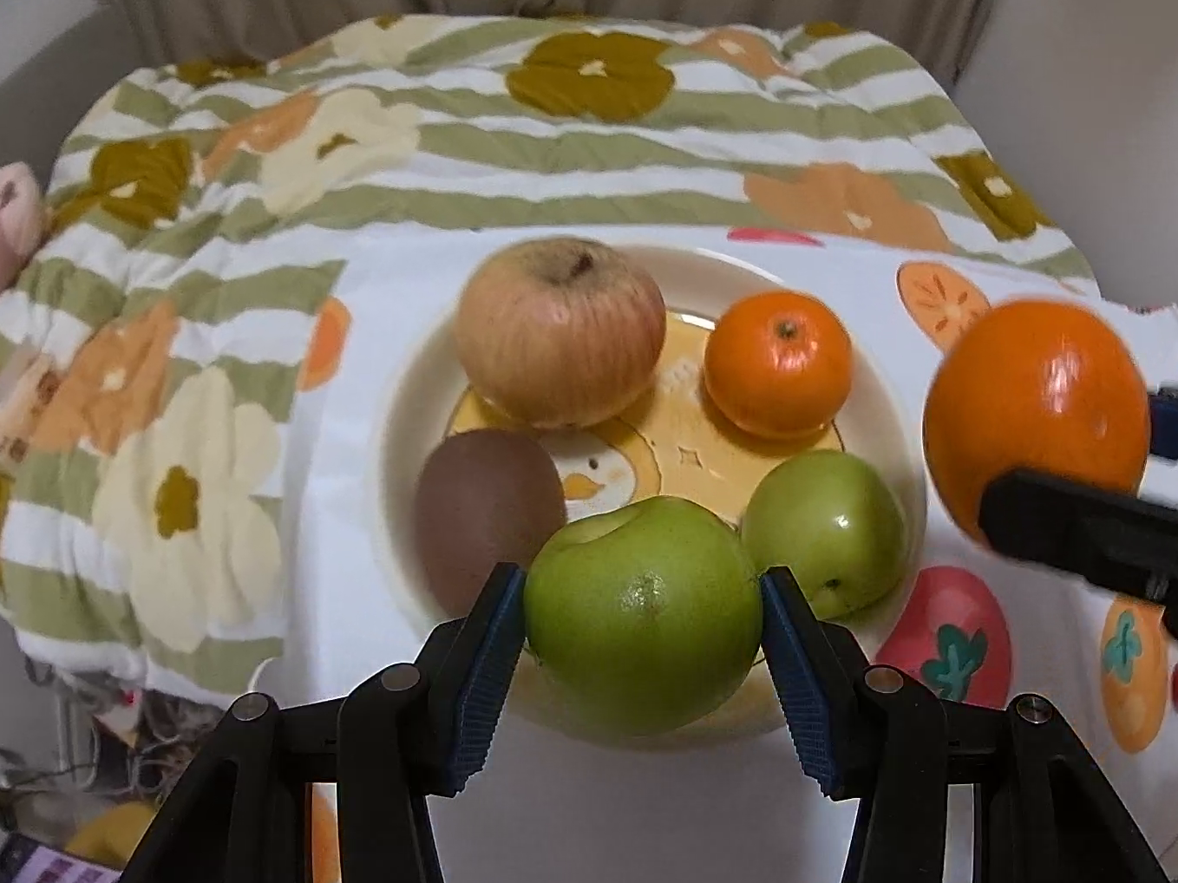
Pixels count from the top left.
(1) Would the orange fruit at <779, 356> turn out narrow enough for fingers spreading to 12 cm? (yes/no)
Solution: yes
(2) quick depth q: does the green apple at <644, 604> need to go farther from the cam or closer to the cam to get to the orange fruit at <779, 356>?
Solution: farther
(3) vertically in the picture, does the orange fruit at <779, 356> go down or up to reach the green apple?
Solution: down
